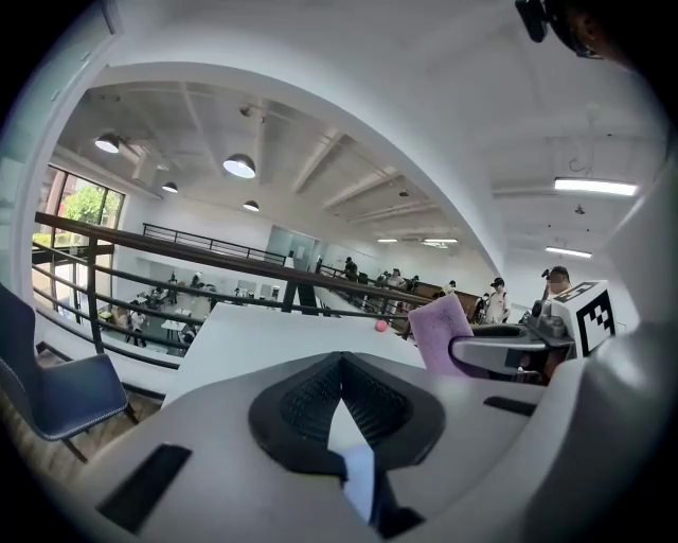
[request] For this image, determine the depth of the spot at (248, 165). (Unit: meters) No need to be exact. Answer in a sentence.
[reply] Relative to the camera, the spot at (248, 165) sits at a depth of 2.0m.
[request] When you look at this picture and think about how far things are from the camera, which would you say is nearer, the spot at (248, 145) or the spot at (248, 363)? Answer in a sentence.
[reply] Checking the spot at (248, 145) against the spot at (248, 363), the one with less depth is the spot at (248, 363).
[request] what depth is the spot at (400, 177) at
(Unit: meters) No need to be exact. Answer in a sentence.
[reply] The spot at (400, 177) sits 3.6m from the camera.
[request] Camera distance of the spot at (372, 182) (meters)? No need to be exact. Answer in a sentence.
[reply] The range from the camera to the spot at (372, 182) is 4.2m.
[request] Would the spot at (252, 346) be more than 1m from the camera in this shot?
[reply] No
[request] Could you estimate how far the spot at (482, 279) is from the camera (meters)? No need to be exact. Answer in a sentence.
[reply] The camera is separated from the spot at (482, 279) by 4.3m.
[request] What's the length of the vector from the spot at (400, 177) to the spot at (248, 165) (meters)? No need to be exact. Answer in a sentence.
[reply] In the real scene, the spot at (400, 177) and the spot at (248, 165) are separated by 3.5m, point to point.
